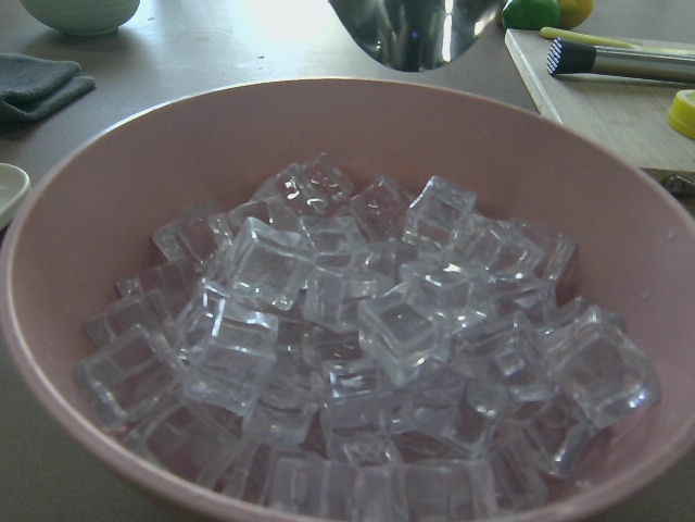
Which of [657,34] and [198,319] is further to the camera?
[657,34]

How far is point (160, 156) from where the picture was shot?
21.0cm

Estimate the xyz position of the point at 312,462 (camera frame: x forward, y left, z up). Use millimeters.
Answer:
(141, 10, -55)

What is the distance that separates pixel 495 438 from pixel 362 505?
0.044 metres

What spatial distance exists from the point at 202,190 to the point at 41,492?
131 mm

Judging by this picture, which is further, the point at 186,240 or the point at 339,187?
the point at 339,187

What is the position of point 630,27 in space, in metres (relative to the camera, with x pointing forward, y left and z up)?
(0.693, -0.389, 0.326)

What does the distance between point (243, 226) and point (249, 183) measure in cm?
4.6

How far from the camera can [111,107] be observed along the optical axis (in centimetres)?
41.8

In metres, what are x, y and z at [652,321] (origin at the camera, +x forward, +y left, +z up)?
(0.159, -0.096, -0.018)

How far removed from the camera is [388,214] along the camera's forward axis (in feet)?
0.770

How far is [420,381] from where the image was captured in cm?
15.7

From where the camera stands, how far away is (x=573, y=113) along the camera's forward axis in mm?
416

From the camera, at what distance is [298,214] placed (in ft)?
0.758

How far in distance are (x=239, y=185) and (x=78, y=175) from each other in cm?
7.3

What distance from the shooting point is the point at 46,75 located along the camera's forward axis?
43.3cm

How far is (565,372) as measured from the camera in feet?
0.497

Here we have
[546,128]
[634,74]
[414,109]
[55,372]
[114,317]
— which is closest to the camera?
[55,372]

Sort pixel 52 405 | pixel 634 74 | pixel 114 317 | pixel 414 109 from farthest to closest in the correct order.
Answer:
pixel 634 74 → pixel 414 109 → pixel 114 317 → pixel 52 405

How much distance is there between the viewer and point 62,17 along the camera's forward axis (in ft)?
1.705

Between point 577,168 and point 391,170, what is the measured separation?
3.29 inches

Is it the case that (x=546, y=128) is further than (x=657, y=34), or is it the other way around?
(x=657, y=34)
